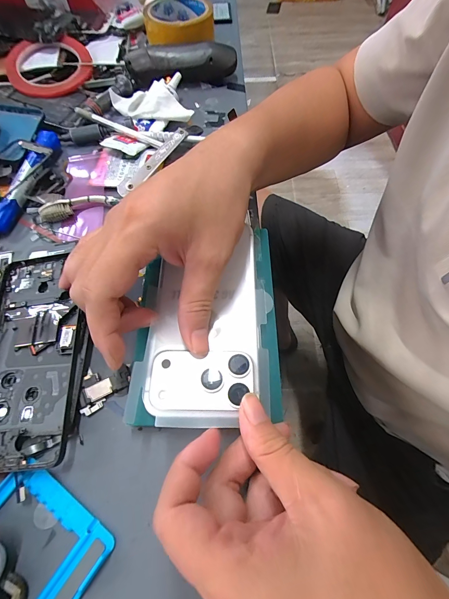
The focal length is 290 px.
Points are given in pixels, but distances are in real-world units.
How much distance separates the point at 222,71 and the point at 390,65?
0.694 ft

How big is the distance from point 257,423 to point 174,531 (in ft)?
0.22

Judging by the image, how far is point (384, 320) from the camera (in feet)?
1.09

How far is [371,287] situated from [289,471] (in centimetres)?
28.5

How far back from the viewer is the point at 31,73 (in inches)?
15.32

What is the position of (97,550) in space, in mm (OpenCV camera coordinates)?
(-76, 151, 176)

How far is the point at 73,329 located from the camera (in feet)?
0.75

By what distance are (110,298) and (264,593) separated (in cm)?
14.9

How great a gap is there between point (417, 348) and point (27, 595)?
338 mm

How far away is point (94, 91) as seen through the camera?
0.38 meters

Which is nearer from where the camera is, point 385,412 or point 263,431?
point 263,431

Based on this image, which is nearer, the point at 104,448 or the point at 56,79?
the point at 104,448

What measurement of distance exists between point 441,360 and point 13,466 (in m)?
0.33

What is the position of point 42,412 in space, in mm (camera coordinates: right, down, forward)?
(-129, 80, 207)

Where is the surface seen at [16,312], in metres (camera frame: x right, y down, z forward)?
(-0.173, 0.011, 0.242)

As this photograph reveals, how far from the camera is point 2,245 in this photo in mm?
283

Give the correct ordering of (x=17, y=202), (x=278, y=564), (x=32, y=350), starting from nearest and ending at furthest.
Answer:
(x=278, y=564)
(x=32, y=350)
(x=17, y=202)

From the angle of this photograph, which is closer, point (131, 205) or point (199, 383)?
point (131, 205)

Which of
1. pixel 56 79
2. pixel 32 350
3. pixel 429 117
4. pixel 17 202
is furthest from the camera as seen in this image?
pixel 56 79

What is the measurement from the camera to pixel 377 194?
4.179ft

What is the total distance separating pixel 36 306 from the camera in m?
0.24

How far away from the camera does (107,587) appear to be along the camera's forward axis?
171mm

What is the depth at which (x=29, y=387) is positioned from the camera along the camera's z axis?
0.22 meters
